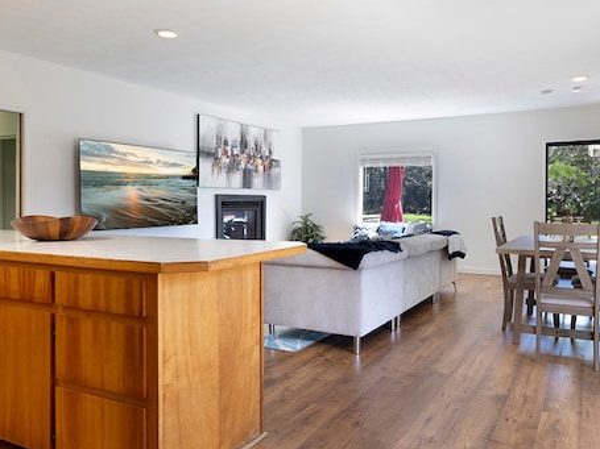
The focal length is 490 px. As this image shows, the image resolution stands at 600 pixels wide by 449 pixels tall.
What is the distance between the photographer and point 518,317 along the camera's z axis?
12.1ft

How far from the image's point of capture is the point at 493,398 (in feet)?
8.73

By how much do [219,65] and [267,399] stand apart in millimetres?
3274

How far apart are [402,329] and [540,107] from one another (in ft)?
13.8

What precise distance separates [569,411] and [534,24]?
2.61m

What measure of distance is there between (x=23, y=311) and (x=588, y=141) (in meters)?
6.80

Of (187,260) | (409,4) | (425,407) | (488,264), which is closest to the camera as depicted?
(187,260)

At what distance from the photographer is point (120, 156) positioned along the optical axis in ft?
18.0

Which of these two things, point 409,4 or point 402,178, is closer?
point 409,4

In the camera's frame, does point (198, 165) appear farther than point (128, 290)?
Yes

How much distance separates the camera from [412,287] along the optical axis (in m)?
4.38

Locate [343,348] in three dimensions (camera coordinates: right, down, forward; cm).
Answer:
(34, 93, 369)

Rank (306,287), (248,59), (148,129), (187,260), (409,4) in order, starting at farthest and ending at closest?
(148,129), (248,59), (306,287), (409,4), (187,260)

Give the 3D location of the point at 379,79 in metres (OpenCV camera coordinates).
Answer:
(0.85, -1.56, 5.10)

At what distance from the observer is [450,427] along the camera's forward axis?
2.35 metres

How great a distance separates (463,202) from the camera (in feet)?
23.9

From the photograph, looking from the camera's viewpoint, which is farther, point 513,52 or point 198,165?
point 198,165

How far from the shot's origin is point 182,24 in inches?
144

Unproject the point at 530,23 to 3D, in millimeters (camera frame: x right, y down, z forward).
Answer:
(1667, -1459, 3309)

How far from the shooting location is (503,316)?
14.2 ft

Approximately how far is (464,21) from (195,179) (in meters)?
4.12

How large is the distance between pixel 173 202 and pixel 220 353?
4.33 metres

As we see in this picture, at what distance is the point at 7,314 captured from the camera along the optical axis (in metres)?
2.20
